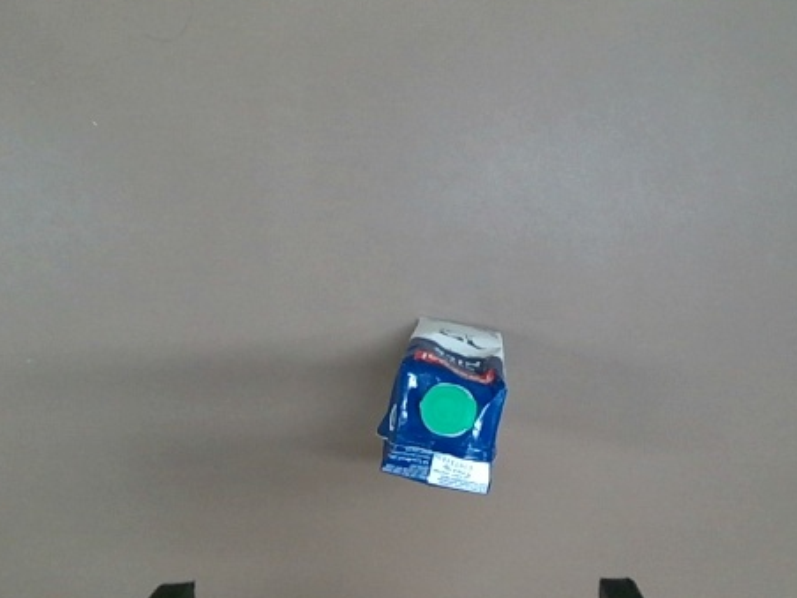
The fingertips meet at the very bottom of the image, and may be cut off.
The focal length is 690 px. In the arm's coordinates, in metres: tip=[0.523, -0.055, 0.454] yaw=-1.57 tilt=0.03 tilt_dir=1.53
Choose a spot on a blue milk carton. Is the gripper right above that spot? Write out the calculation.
Blue milk carton: pixel (441, 420)
Where the gripper would land: (435, 392)
Offset right in the picture ≈ 0.004 m
Offset up in the picture ≈ -0.017 m
Picture right, in the arm's axes = (cos(yaw), sin(yaw)) = (cos(-1.57), sin(-1.57)) = (0.001, -1.000)
Picture up, in the arm's axes = (-sin(yaw), cos(yaw)) = (1.000, 0.001)
Move = offset right × picture right + offset up × picture up = 0.004 × (0.001, -1.000) + (-0.017) × (1.000, 0.001) = (-0.017, -0.004) m
New position = tip + move = (0.523, -0.055) + (-0.017, -0.004) = (0.506, -0.059) m
Distance to move = √((-0.017)² + (-0.004)²) = 0.017 m
Lined up (within 0.02 m)? 0.017 < 0.02, so yes
